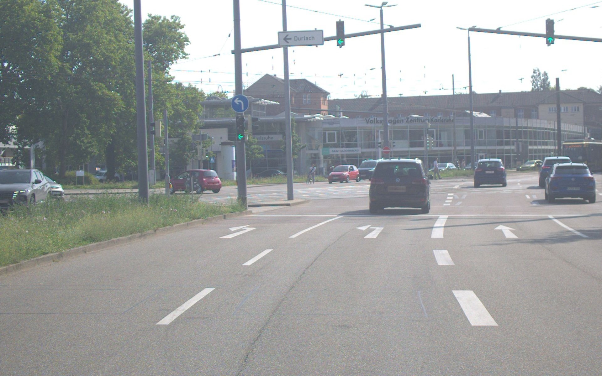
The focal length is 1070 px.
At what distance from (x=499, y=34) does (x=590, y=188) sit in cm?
821

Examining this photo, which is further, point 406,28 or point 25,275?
point 406,28

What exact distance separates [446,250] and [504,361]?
10.7m

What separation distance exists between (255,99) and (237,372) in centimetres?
2794

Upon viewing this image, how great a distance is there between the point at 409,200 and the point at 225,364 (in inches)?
961

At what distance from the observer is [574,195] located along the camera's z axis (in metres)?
41.1

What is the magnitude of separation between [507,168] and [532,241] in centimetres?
3880

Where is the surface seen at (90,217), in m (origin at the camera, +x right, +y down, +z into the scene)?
(-4.66, 0.75, 24.04)

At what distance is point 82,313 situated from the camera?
1111 centimetres

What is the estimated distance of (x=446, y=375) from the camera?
7.94 meters

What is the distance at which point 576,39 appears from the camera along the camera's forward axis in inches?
1384

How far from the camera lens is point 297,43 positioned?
116 feet

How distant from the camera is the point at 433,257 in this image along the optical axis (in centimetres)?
1779

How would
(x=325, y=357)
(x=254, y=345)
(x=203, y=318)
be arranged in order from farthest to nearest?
1. (x=203, y=318)
2. (x=254, y=345)
3. (x=325, y=357)

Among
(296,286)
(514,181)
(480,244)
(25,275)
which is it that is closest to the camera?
(296,286)

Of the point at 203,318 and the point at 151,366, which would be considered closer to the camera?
the point at 151,366

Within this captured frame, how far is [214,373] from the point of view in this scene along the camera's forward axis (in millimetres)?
8021

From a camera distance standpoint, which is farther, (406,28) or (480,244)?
(406,28)

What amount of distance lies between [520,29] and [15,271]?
2442cm

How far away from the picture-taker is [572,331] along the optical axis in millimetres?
9996

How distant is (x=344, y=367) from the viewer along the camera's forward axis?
8263 millimetres

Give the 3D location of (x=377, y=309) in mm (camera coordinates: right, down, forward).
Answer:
(841, 1329, 11504)

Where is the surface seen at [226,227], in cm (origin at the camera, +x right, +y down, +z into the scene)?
(-174, 103, 2566)
